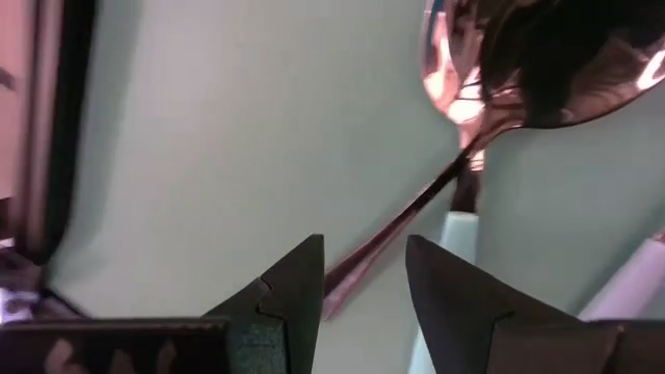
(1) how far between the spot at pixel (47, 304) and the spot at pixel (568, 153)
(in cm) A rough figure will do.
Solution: 28
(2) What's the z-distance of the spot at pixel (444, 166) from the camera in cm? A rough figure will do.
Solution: 12
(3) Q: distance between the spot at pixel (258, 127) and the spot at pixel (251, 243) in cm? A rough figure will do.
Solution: 6
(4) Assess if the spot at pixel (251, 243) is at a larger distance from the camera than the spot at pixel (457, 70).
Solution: yes
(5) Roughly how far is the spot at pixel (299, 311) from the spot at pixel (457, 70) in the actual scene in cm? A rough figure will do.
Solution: 9
